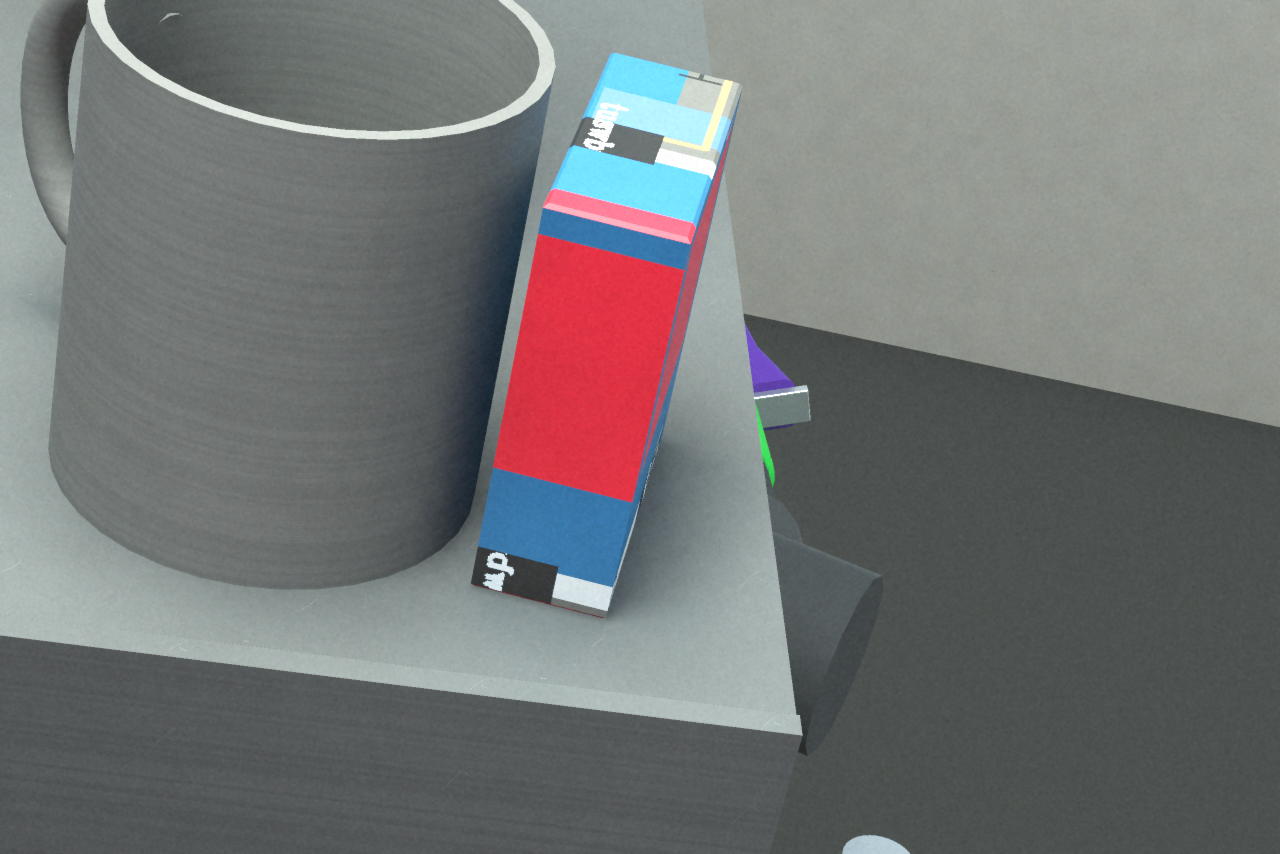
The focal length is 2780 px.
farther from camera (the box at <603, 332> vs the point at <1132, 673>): The point at <1132, 673>
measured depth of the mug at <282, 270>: 19.7 inches
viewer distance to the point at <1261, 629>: 138.4 inches
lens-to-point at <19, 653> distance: 20.2 inches
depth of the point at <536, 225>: 26.8 inches
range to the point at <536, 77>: 20.5 inches
